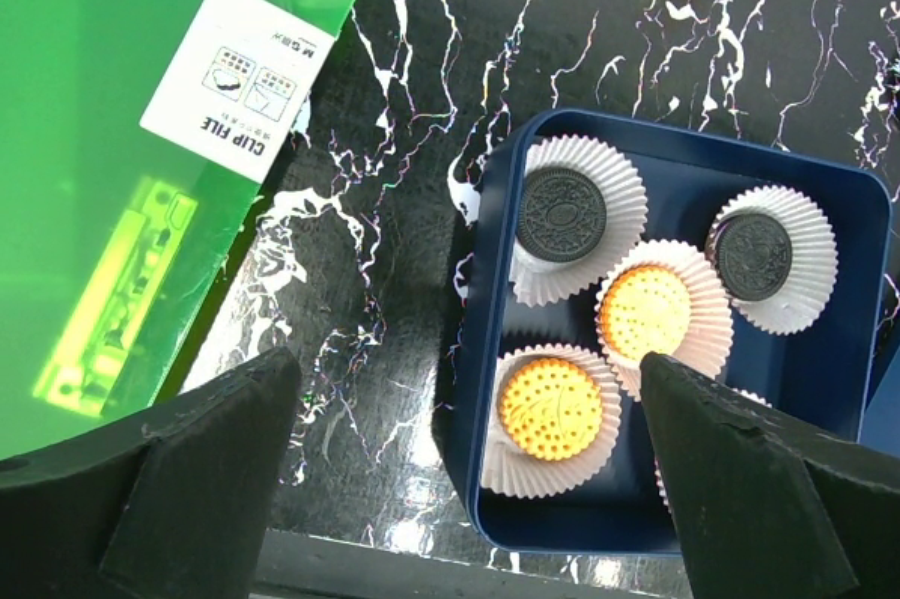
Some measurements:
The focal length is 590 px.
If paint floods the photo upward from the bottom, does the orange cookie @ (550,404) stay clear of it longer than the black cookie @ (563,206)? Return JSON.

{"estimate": "no"}

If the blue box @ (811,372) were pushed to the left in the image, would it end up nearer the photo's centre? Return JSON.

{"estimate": "yes"}

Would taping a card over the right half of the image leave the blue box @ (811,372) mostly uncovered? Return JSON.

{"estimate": "no"}

